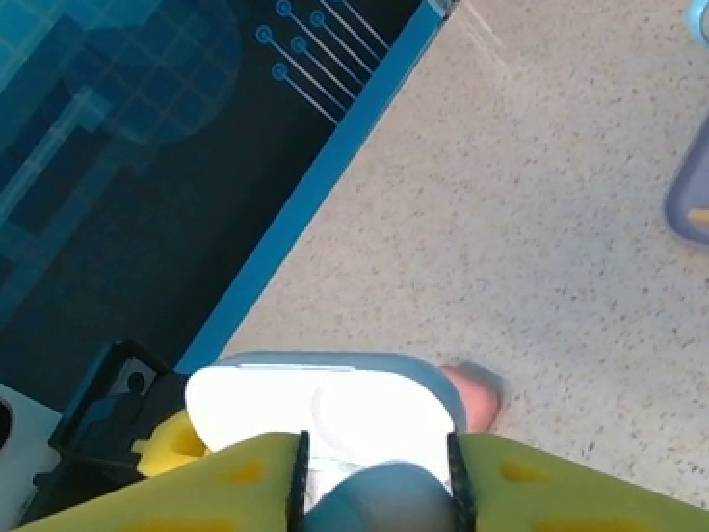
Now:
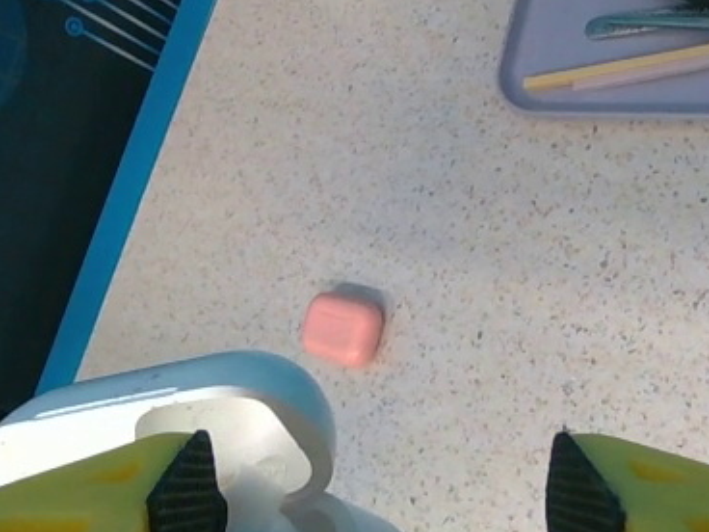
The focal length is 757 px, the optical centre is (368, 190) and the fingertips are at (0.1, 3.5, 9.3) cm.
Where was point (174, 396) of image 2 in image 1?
[350, 374]
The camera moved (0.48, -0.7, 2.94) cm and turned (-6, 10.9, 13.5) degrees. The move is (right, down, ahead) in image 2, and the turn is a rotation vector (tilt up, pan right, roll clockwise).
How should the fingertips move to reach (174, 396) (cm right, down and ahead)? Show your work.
Match in image 1: (350, 374)
Lens distortion: small
With the camera's turn undone = (350, 374) rotated by (6, -10.9, -13.5) degrees = (241, 311)
Disparity in y = 311 - 396 = -85 px
Pixels from centre = 311 - 190 = 121 px
Depth = (focal length · move down - pixels from centre · move ahead) / disparity = (757 · (-0.7) - 121 · 2.94) / (-85) = (-529.9 - 355.74) / (-85) = -885.64 / (-85) = 10.4 cm
Right of the camera = (x - centre x) · depth / focal length = (174 - 368) · 10.4 / 757 = -2.7 cm
Down from the camera = (y - centre y) · depth / focal length = (396 - 190) · 10.4 / 757 = 2.8 cm
Offset = (right, down, depth) - fingertips = (-2.7, 2.8, 10.4) - (0.1, 3.5, 9.3) = (-2.8, -0.7, 1.1) cm
If I closed now, would that point be between the fingertips? maybe
